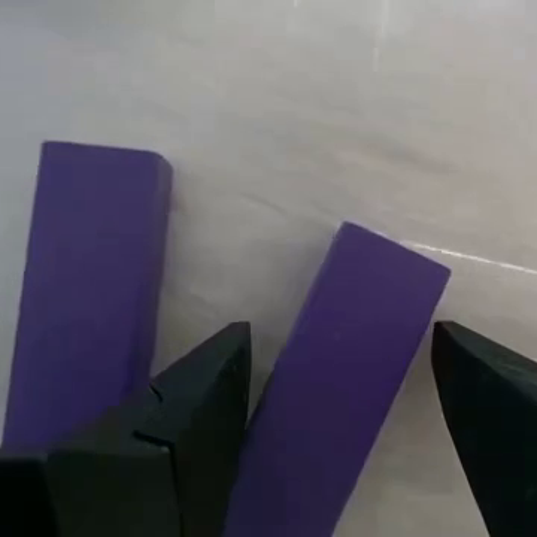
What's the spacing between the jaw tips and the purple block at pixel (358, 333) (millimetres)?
14
